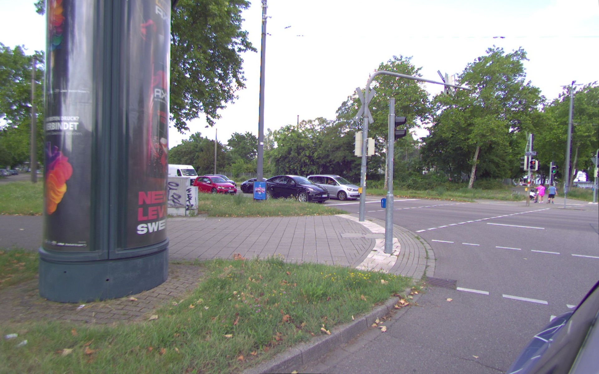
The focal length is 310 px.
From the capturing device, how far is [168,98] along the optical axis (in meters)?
4.51

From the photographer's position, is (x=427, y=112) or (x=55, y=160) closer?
(x=55, y=160)

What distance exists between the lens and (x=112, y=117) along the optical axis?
3.67 meters

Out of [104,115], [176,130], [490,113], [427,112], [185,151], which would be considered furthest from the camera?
[185,151]

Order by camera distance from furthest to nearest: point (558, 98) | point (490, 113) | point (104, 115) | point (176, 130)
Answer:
point (558, 98) → point (490, 113) → point (176, 130) → point (104, 115)

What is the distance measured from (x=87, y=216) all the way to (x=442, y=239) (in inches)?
305

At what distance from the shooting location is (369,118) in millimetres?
11238

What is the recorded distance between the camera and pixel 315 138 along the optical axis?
43559mm

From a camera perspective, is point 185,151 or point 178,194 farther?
point 185,151

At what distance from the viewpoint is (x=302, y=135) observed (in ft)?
148

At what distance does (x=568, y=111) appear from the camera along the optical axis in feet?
124

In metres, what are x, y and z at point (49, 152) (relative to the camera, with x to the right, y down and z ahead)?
(-2.99, -0.36, 3.77)

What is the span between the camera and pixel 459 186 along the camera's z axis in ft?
122

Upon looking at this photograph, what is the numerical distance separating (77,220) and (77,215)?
6cm

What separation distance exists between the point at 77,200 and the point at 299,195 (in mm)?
14314

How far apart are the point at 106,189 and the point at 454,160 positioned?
4121 cm

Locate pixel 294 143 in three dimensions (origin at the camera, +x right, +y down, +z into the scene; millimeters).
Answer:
(-101, -5260, 42206)

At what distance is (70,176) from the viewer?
367 cm

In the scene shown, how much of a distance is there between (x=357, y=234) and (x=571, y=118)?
41.0m

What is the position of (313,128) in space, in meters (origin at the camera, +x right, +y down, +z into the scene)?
(2.65, -7.91, 46.04)

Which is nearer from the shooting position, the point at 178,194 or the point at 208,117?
the point at 178,194

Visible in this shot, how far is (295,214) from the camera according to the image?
40.7 feet

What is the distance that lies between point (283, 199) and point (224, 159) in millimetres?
58875
